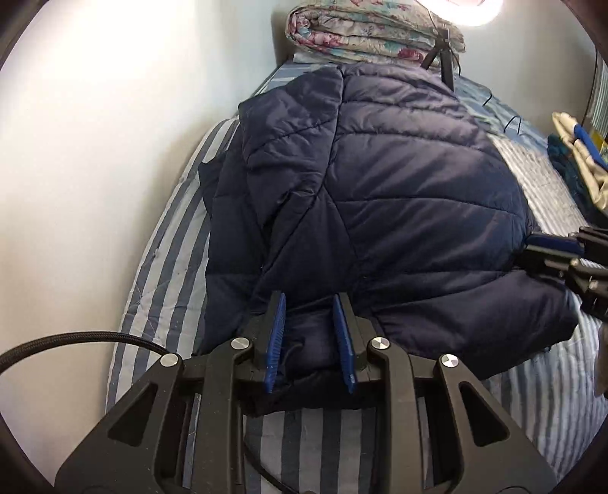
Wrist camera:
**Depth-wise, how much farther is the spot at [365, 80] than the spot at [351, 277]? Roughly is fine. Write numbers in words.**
Three inches.

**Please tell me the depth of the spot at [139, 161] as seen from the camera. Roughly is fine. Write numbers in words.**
Eight inches.

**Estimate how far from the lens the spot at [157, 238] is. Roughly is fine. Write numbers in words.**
Seven inches.

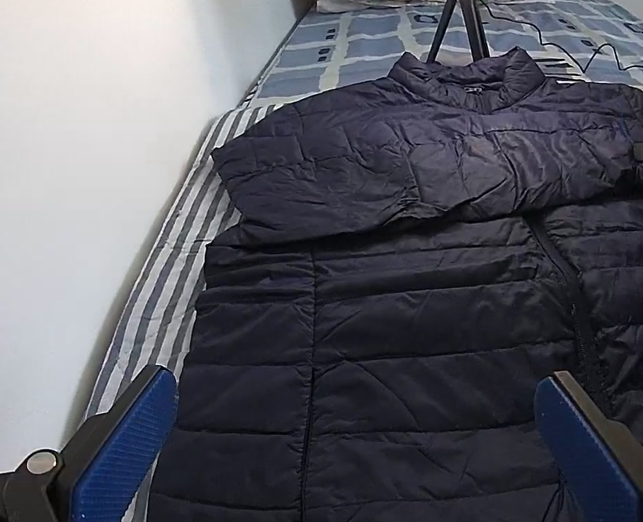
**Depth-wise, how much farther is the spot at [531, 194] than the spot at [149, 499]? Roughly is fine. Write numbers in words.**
Five inches.

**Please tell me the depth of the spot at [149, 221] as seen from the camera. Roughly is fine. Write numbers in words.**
Nineteen inches.

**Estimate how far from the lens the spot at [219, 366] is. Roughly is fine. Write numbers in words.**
Thirteen inches.

